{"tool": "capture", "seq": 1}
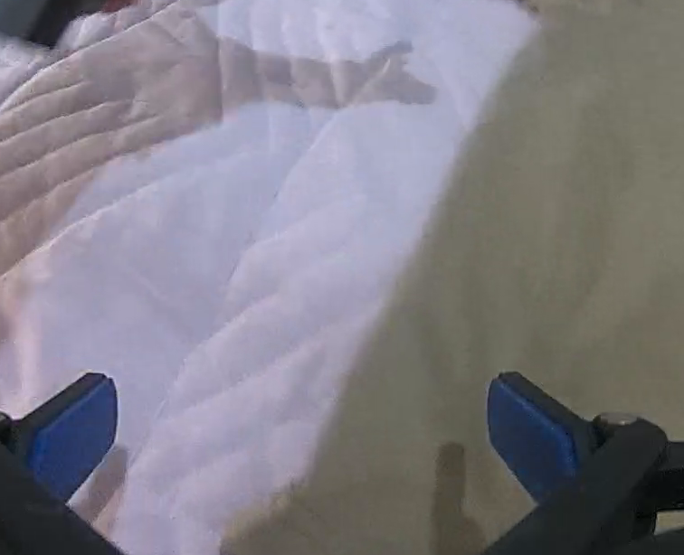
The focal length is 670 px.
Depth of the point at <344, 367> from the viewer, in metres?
0.192 metres

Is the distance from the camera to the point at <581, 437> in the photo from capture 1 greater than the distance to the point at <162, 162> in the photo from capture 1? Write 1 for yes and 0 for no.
0

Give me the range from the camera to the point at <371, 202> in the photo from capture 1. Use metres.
0.241 metres

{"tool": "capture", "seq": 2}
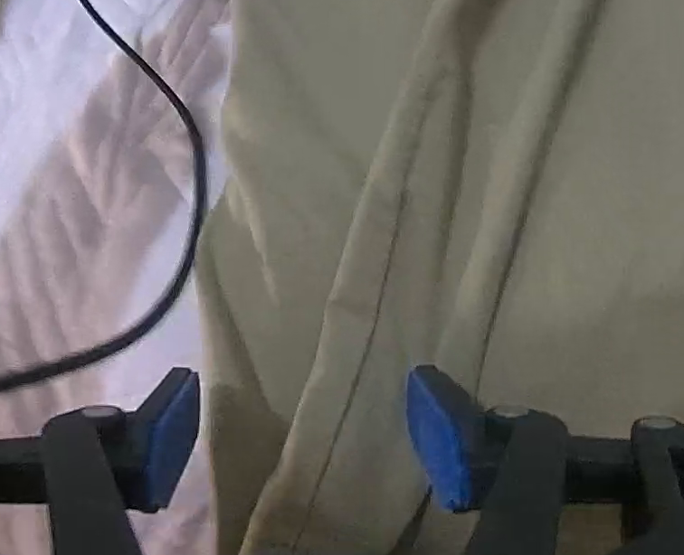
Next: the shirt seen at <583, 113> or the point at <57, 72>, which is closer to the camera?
The shirt seen at <583, 113>

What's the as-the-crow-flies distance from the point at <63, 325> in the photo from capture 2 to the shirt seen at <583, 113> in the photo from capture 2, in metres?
0.200 metres

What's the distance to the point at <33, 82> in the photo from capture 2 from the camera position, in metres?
0.407 metres

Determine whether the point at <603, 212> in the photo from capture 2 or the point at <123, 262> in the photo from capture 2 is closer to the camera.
The point at <603, 212> in the photo from capture 2

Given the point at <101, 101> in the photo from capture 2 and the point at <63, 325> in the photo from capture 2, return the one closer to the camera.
The point at <63, 325> in the photo from capture 2

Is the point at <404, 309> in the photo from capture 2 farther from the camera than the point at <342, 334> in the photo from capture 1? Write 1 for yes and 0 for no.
0

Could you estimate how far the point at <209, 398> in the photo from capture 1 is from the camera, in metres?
0.179 metres

